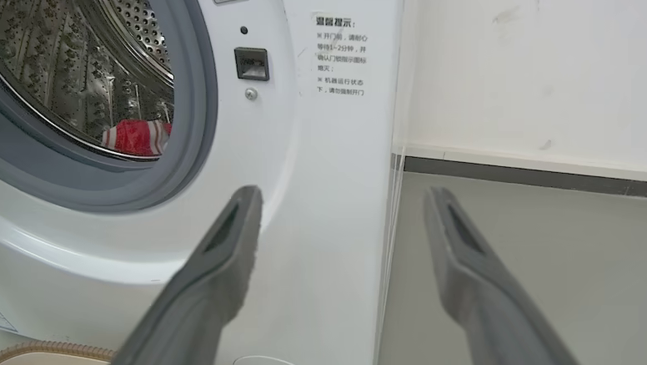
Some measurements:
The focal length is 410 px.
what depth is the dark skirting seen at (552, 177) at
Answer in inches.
~35.7 in
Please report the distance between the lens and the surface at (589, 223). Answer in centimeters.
~82.5 cm
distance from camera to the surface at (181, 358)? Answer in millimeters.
~67 mm
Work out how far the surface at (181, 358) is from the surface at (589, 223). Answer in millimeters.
~954 mm
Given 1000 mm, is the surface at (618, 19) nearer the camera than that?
yes
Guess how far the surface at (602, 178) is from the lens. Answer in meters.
~0.874 m
